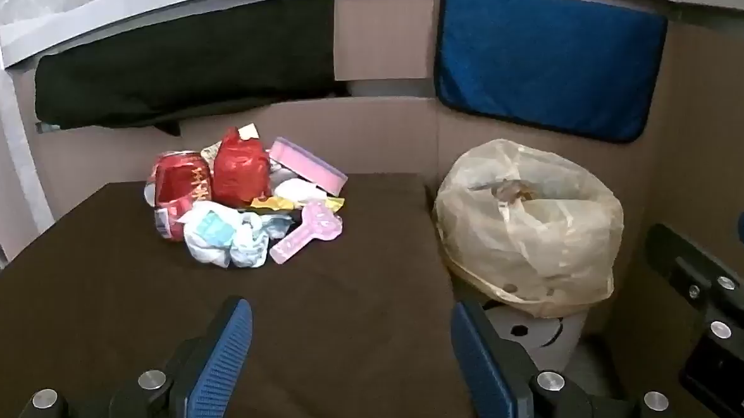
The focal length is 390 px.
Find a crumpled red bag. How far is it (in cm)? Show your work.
Pixel: (240, 174)
Endpoints: (212, 168), (270, 166)
Apparent span = √((270 − 212)² + (168 − 166)²) = 58 px
Real span ≈ 6.9 cm
Distance = focal length × real span / apparent span = 390 × 6.9 / 58 = 46.4 cm
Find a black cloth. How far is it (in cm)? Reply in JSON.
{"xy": [183, 64], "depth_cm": 55.5}
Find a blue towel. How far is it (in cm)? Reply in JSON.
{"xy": [548, 66], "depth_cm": 49.1}
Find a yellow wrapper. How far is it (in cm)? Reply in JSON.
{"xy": [288, 204], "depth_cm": 43.5}
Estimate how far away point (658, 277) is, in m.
0.52
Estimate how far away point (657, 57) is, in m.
0.44
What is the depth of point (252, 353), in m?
0.29
